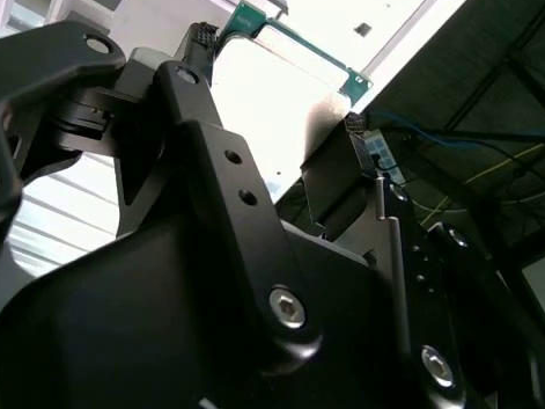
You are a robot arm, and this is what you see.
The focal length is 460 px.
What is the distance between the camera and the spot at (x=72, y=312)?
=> The camera is 6.0 cm from the spot at (x=72, y=312).
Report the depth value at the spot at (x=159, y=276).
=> Roughly 7.2 cm.
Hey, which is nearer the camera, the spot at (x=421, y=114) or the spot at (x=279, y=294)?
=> The spot at (x=279, y=294), it seems.
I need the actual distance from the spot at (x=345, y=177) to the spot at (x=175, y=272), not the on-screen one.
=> 7.9 cm or so.
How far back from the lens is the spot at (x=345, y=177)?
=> It's 14.1 cm away.
